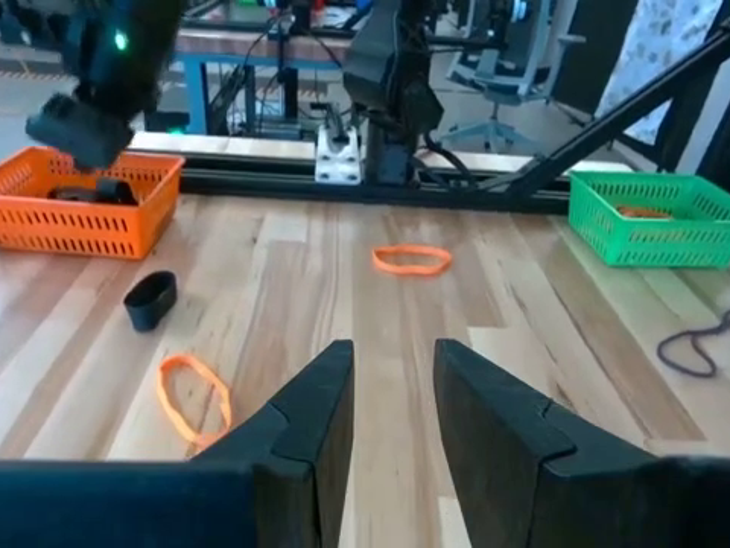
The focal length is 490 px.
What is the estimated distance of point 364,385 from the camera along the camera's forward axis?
322 mm

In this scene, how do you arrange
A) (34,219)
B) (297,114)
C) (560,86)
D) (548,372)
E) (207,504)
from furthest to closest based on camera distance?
1. (560,86)
2. (297,114)
3. (34,219)
4. (548,372)
5. (207,504)

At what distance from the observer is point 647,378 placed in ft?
1.147

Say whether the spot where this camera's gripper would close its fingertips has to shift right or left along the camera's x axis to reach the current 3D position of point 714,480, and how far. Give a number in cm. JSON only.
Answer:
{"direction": "right", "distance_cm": 1.8}

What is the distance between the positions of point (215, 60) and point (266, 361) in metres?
1.364

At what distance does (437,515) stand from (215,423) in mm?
135

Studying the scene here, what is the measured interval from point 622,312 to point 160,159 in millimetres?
438

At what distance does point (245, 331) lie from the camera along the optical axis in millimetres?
356

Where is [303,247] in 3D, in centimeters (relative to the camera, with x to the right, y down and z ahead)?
(-5.7, -2.5, 45.9)

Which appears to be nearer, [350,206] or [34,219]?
[34,219]

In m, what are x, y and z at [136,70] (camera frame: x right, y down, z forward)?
(-0.162, -0.144, 0.344)

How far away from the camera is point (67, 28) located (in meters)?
0.331

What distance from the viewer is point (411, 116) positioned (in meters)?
0.494

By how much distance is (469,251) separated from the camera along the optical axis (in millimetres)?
475

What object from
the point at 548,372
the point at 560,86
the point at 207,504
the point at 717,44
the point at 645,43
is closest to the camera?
the point at 207,504

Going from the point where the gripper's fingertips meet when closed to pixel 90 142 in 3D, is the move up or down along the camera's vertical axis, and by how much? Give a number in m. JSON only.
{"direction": "up", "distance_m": 0.108}

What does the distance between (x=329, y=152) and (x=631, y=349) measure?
0.390m

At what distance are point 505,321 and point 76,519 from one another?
38.0 cm

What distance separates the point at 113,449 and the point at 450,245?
33.5 cm

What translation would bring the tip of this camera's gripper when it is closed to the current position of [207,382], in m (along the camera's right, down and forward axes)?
(-0.108, 0.049, 0.202)

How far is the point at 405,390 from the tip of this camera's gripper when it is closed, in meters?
0.219

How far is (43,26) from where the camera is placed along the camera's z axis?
324 millimetres

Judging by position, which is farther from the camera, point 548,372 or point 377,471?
point 548,372

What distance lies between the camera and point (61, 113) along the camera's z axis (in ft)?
1.039

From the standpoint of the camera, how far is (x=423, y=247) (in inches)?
18.39

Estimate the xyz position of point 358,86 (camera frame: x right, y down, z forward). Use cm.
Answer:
(-0.7, -18.6, 49.0)

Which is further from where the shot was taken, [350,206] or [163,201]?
[350,206]
